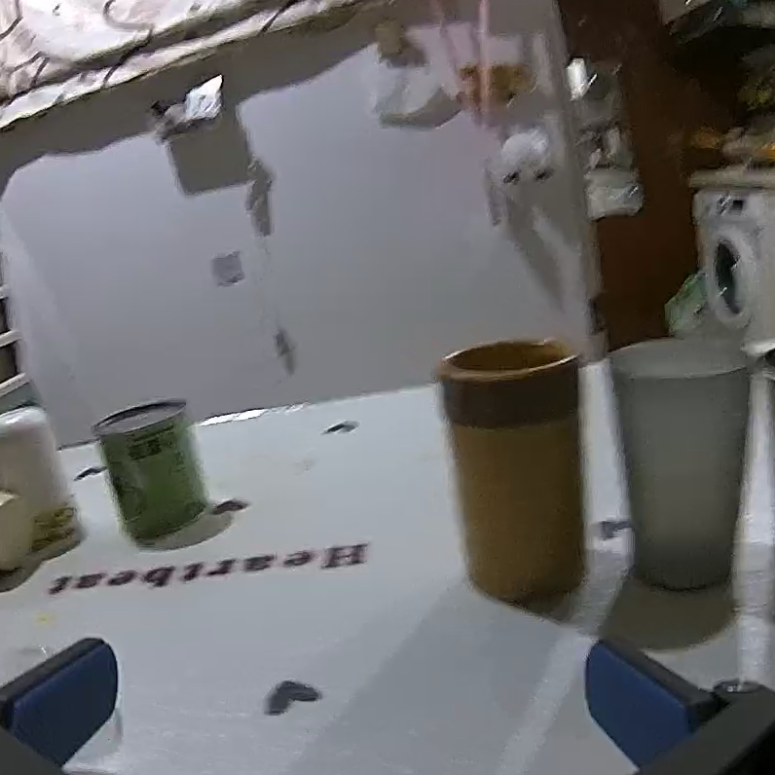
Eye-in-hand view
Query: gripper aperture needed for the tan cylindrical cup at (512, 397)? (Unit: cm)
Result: 6.0 centimeters or so.
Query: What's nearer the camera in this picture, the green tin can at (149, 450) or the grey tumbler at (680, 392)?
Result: The grey tumbler is closer to the camera.
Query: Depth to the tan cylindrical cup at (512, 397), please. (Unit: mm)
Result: I'd say 307 millimeters.
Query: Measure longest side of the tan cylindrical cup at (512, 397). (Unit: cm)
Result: Roughly 12.8 centimeters at its longest.
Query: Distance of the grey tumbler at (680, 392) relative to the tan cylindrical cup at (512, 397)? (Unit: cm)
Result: Roughly 7.3 centimeters.
